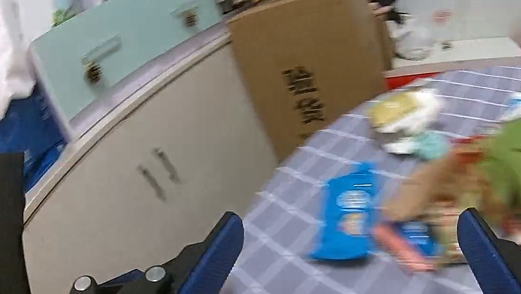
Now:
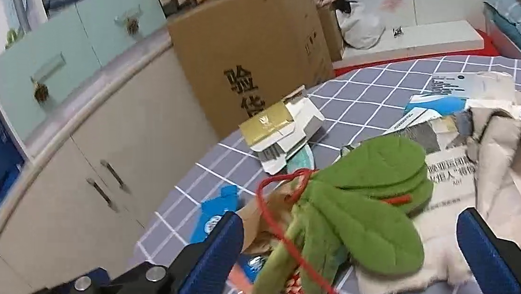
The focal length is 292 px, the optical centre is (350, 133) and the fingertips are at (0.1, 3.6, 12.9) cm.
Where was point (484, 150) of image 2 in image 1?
out of view
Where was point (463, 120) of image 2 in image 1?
out of view
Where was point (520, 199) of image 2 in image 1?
out of view
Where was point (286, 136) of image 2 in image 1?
[418, 120]
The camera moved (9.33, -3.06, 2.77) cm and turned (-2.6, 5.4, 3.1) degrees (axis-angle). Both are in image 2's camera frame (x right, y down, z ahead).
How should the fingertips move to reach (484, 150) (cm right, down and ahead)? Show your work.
Same point in image 1: out of view, so can't triangulate
Depth ≈ 16.5 cm
Right of the camera ≈ 8.2 cm
Down from the camera ≈ 1.0 cm
Offset = (right, down, depth) - fingertips = (8.2, 1.0, 16.5) - (0.1, 3.6, 12.9) = (8.1, -2.6, 3.6) cm
If I closed now, would that point be between the fingertips? no
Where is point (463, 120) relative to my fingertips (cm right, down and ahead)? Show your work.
Same point in image 1: out of view, so can't triangulate
Depth ≈ 19.6 cm
Right of the camera ≈ 8.0 cm
Down from the camera ≈ -0.9 cm
Offset = (right, down, depth) - fingertips = (8.0, -0.9, 19.6) - (0.1, 3.6, 12.9) = (7.9, -4.5, 6.7) cm
If I closed now, would that point be between the fingertips? no
